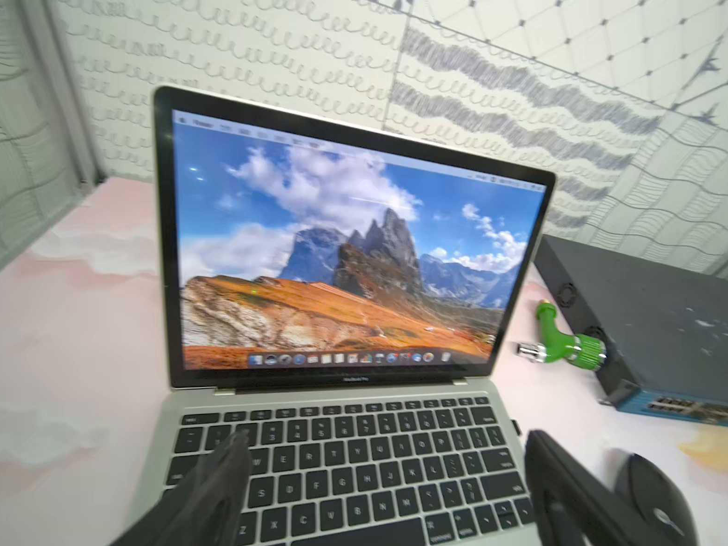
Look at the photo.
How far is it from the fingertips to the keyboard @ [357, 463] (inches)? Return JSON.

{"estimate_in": 7.1}

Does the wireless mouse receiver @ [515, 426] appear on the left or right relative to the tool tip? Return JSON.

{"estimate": "right"}

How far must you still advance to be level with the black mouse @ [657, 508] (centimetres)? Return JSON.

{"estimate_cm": 9.8}

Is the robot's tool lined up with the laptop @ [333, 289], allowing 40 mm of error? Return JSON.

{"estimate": false}

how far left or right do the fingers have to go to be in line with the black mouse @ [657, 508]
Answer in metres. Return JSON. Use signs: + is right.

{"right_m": 0.242}

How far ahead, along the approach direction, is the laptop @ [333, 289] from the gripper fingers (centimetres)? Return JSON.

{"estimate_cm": 15.5}

